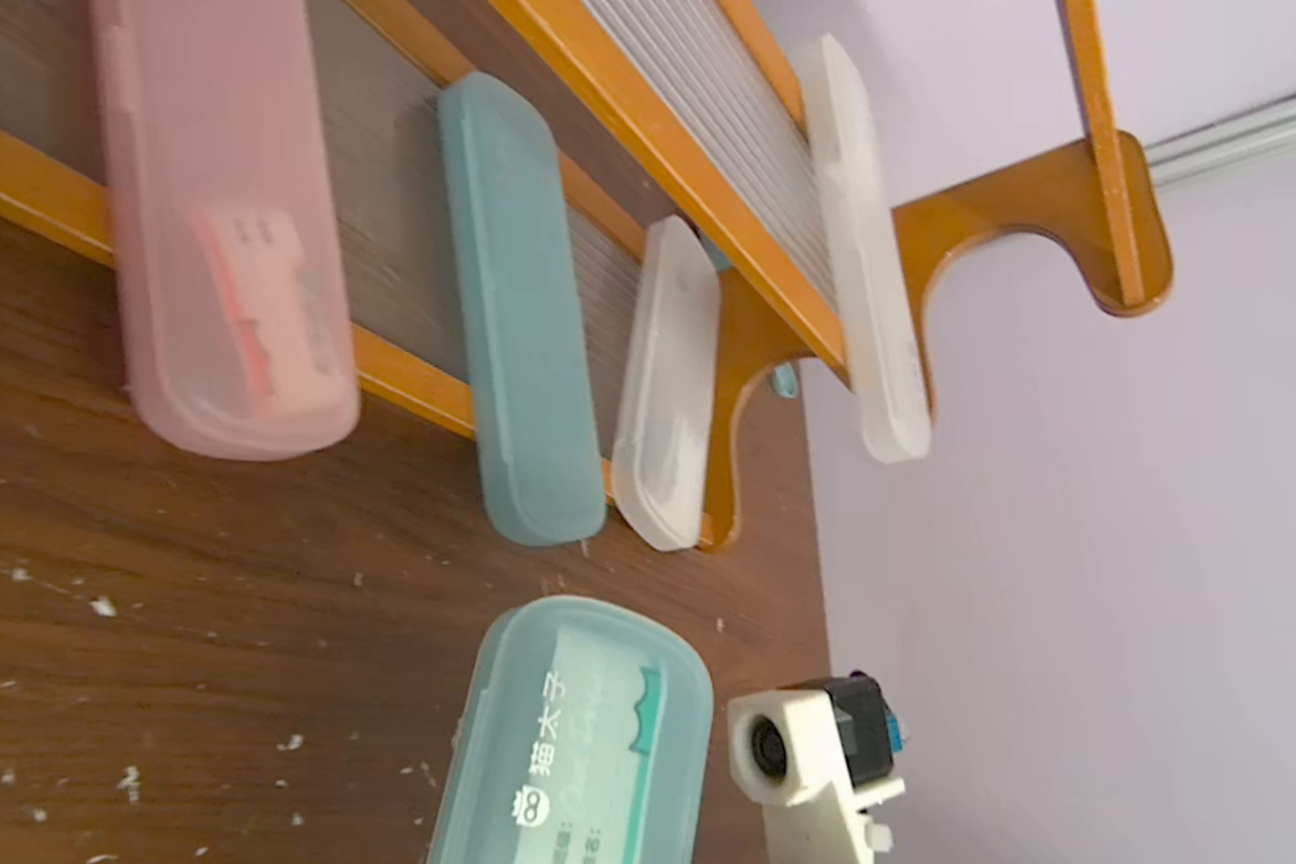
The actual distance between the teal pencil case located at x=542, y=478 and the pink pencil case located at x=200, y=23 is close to 21.3 cm.
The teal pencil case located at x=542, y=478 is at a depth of 41.0 cm.
